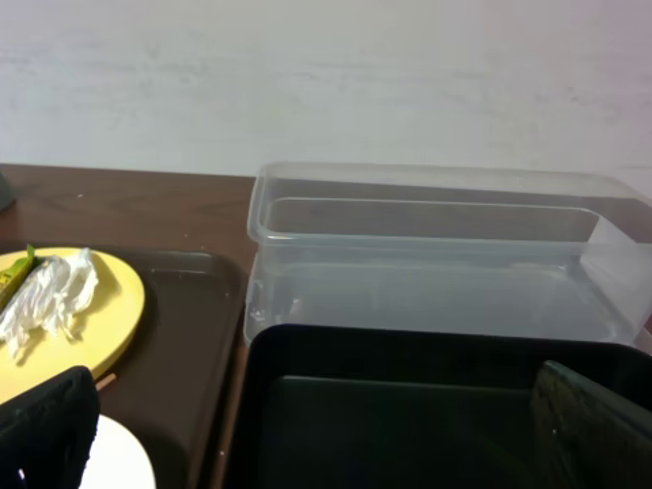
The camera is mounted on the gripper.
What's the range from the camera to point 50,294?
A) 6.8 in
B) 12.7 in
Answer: B
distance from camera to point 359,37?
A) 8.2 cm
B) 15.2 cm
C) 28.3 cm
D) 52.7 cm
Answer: D
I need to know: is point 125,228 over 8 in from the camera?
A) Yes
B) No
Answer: A
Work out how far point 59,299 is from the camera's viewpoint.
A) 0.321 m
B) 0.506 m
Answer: A
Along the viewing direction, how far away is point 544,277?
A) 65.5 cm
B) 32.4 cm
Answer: B
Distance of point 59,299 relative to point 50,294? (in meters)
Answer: 0.008 m
